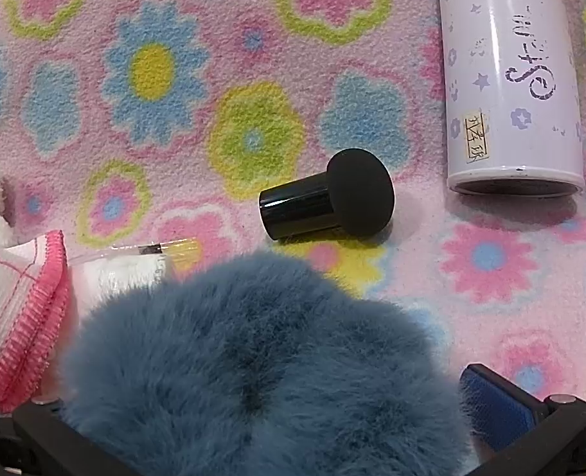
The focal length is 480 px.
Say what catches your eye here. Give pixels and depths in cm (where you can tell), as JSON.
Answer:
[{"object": "fluffy blue ball", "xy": [263, 378]}, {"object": "lilac bottle", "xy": [507, 38], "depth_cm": 17.4}, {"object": "black sponge applicator", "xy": [328, 205], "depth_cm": 19.8}]

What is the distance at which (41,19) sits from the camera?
23.3 centimetres

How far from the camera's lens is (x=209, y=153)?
24.3 cm

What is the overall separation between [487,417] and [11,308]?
0.14 m

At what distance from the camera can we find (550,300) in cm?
15.7

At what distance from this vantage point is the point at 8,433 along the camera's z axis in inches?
2.94

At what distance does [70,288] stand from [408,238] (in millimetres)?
138

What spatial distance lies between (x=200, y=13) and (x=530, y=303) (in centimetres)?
20.4

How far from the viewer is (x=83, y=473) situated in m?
0.06

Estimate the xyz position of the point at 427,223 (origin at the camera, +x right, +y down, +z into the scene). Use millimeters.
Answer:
(59, -7, 207)

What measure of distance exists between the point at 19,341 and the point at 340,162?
0.459 feet

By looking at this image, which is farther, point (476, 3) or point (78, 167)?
point (78, 167)

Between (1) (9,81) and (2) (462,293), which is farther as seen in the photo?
(1) (9,81)

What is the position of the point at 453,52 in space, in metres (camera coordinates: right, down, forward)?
(0.071, -0.084, 0.195)

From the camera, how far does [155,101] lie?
24.0 centimetres

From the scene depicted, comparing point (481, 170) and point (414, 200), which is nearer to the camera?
point (481, 170)

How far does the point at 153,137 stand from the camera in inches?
9.62

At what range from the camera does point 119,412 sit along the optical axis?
0.09 meters
